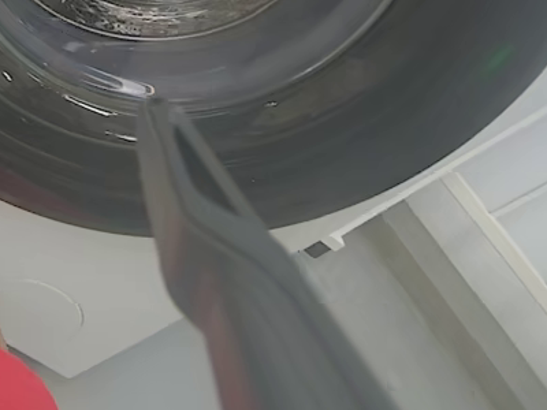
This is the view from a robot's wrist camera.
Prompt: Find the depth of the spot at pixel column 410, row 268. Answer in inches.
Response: Depth: 78.9 inches.

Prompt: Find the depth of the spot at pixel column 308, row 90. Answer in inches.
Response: Depth: 19.8 inches.

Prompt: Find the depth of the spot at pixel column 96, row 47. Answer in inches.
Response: Depth: 19.8 inches.

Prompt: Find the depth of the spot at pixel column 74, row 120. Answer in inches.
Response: Depth: 19.0 inches.

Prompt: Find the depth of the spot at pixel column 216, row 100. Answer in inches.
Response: Depth: 20.6 inches.

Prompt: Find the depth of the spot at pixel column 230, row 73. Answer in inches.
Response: Depth: 20.9 inches.

